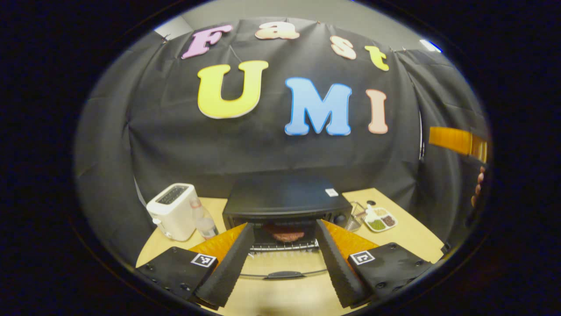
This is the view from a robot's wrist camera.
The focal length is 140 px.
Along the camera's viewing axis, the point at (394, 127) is 678 millimetres out.
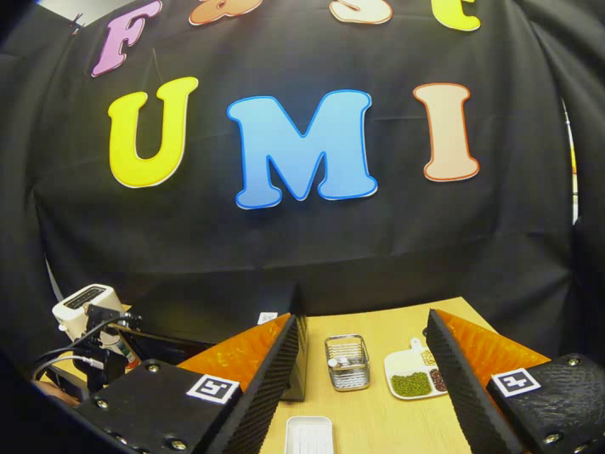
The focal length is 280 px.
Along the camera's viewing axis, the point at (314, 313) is 701 millimetres out.
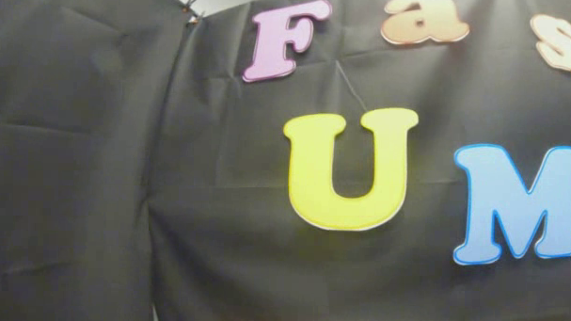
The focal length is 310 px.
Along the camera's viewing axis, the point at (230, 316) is 791 millimetres out.
